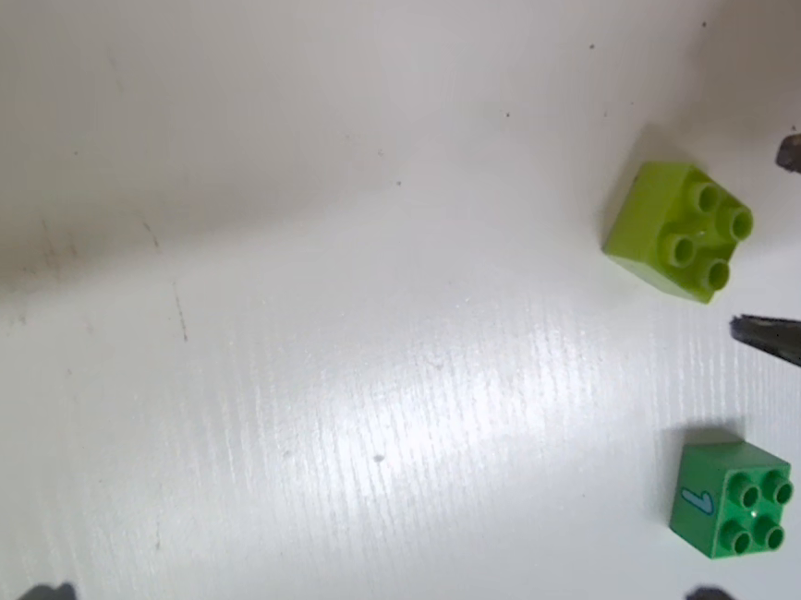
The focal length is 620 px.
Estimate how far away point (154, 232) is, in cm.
15.6
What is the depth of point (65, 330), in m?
0.153
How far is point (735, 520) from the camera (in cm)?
21.7
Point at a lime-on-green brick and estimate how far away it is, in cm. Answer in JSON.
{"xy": [680, 227], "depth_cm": 18.9}
